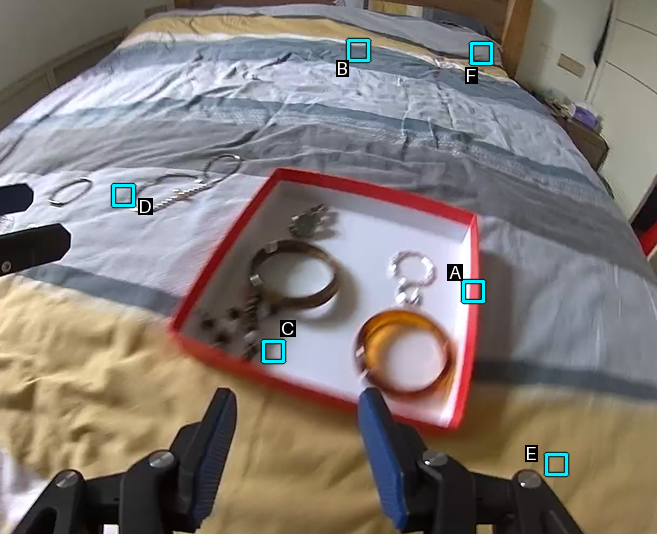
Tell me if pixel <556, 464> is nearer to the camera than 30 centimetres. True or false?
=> true
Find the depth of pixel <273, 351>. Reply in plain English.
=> Estimated at 23.9 centimetres.
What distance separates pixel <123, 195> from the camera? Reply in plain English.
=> 35.2 centimetres from the camera.
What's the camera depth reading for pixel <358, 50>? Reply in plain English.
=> The depth is 91.8 centimetres.
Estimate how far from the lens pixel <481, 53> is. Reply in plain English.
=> Estimated at 107.9 centimetres.
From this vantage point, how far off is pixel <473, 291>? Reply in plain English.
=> The depth is 24.8 centimetres.
